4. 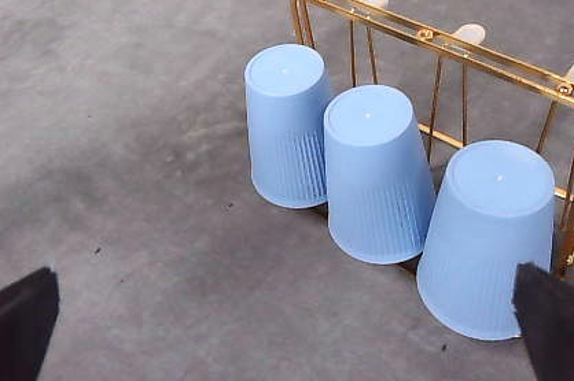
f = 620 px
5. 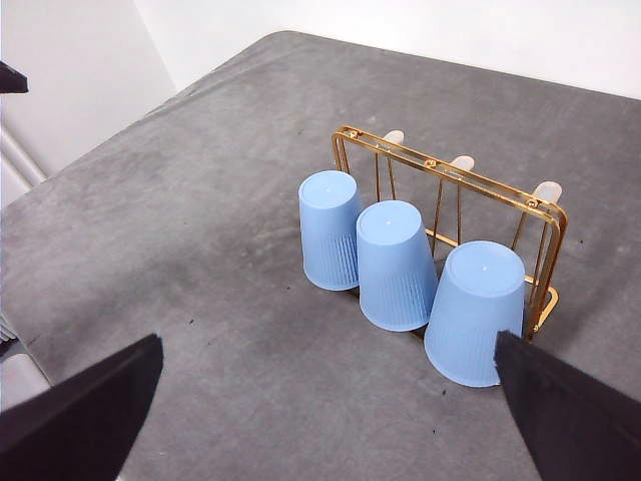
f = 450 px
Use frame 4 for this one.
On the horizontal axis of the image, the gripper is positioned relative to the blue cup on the left.
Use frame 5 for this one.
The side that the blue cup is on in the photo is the right.
